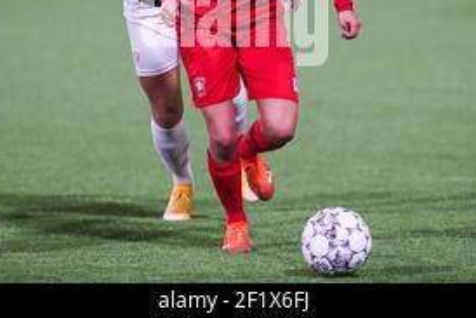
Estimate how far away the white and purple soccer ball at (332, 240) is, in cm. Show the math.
Edges: (300, 240), (372, 240)
Actual size ~ 28.2 cm
Apparent size = 372 - 300 = 72 px
Focal length ~ 3100 px
Depth = focal length * actual size / apparent size = 3100 * 28.2 / 72 = 1214.2 cm
